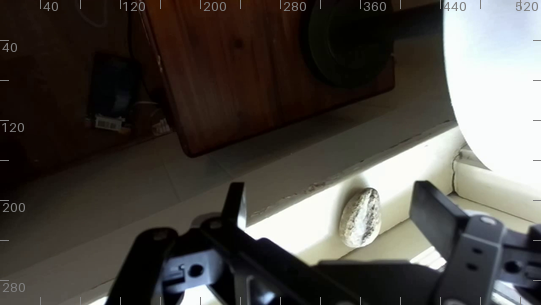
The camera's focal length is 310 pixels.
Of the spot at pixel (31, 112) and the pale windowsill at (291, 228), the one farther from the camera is the spot at pixel (31, 112).
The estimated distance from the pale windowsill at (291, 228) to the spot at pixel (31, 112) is 78 centimeters.
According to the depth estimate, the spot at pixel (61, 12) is 74 centimeters from the camera.
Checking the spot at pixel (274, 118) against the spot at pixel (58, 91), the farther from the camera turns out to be the spot at pixel (58, 91).
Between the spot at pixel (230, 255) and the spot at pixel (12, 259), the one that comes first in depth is the spot at pixel (230, 255).
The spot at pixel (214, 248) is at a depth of 10 centimeters.
